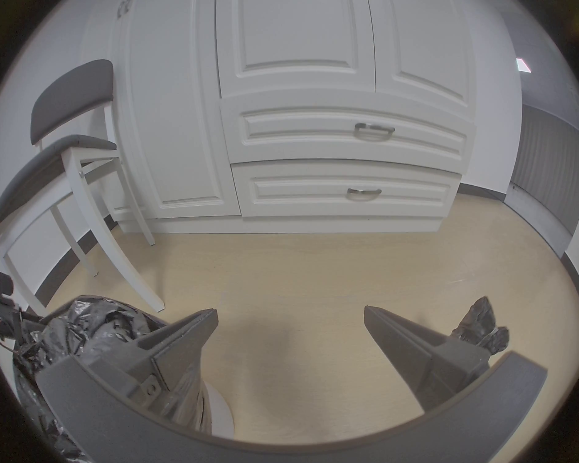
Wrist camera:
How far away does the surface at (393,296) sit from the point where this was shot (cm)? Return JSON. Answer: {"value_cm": 34.5}
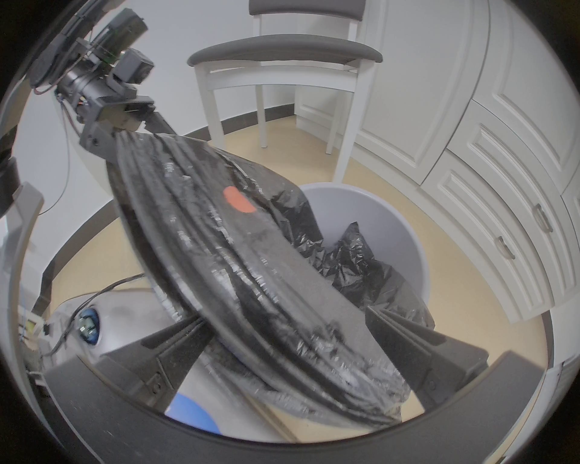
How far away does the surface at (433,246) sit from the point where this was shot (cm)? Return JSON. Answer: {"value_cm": 43.6}
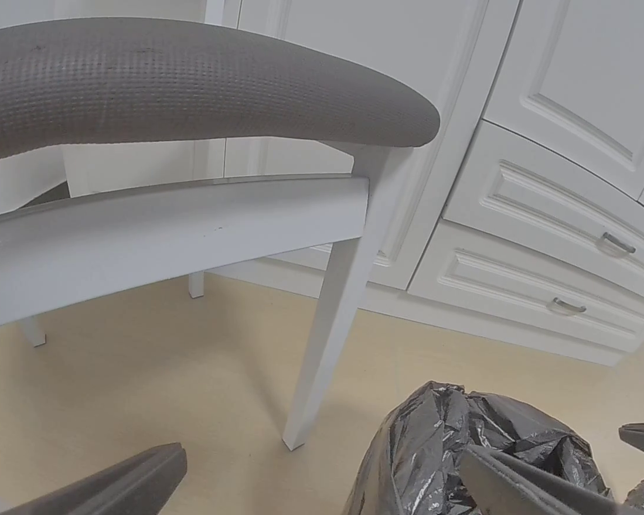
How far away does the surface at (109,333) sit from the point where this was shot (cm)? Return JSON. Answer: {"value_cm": 48.0}
